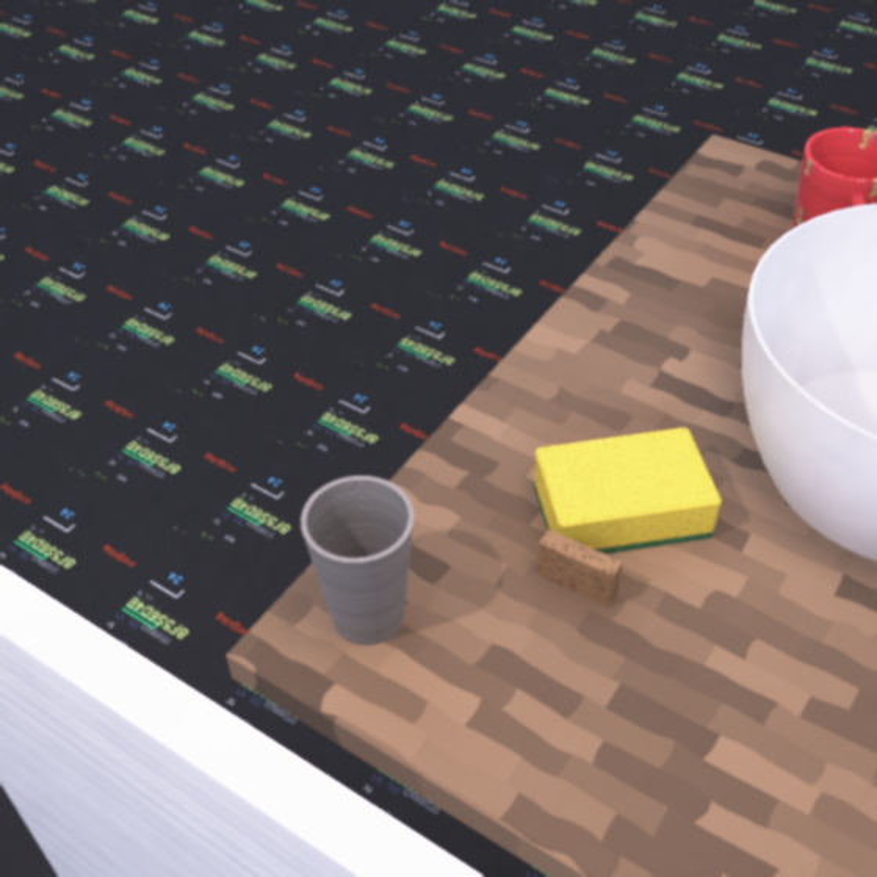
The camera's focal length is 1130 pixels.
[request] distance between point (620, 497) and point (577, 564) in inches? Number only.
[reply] 2.3
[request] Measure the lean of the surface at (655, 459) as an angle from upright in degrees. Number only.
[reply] 90
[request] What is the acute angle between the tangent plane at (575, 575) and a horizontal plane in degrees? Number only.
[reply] 90
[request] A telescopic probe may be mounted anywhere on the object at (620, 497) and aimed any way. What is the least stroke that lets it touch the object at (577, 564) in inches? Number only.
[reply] 0.2
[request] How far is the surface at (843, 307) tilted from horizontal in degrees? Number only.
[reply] 72
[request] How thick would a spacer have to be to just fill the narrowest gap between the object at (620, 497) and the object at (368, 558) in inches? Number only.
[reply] 4.1
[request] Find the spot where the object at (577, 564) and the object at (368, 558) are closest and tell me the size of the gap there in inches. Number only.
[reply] 3.4
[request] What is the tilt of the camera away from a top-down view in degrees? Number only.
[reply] 44
